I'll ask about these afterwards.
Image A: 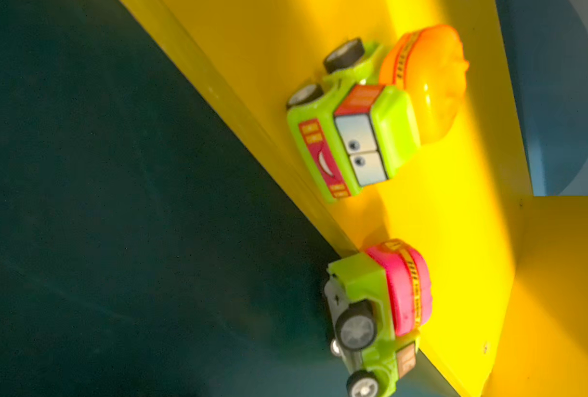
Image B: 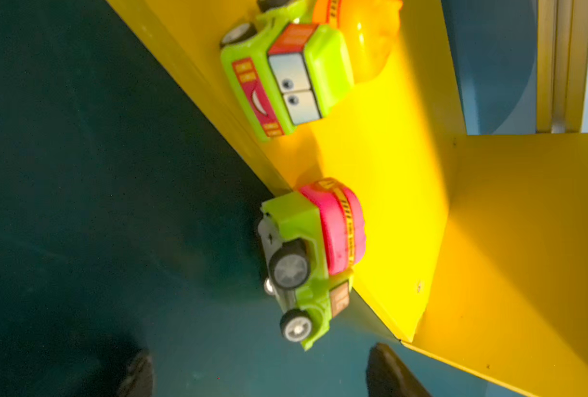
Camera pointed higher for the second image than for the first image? No
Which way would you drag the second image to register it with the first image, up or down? Down
